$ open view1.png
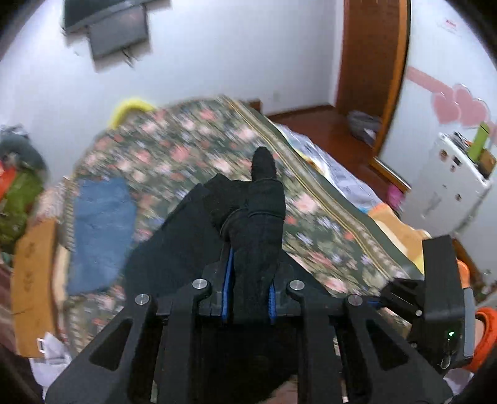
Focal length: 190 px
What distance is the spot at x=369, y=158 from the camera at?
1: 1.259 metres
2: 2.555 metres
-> 1
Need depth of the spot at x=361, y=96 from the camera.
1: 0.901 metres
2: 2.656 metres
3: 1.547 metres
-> 3
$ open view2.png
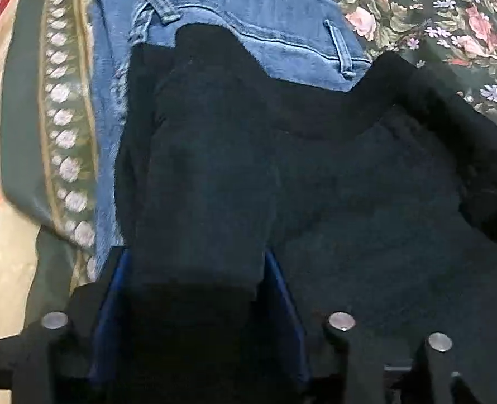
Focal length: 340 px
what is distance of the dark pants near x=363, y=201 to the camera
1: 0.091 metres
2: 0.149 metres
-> 2
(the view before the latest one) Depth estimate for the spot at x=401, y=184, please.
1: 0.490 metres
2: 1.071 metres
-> 2
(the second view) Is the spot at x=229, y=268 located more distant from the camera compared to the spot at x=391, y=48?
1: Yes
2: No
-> 2
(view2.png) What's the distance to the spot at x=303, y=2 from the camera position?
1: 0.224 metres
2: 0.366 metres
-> 1
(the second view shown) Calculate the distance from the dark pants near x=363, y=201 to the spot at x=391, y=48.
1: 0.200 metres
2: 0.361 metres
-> 1
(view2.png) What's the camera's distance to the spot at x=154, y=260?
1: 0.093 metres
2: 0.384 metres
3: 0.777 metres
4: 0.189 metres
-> 1
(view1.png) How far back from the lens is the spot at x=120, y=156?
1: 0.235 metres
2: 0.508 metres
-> 2
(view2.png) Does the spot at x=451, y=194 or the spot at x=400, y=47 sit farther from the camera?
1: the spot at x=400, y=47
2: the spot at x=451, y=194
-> 1
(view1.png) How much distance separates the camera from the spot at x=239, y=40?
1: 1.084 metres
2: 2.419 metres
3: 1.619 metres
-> 1
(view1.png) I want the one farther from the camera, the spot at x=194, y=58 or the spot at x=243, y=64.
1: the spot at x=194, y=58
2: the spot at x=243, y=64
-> 2
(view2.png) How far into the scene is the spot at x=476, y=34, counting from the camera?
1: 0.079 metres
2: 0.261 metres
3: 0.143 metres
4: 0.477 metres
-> 2
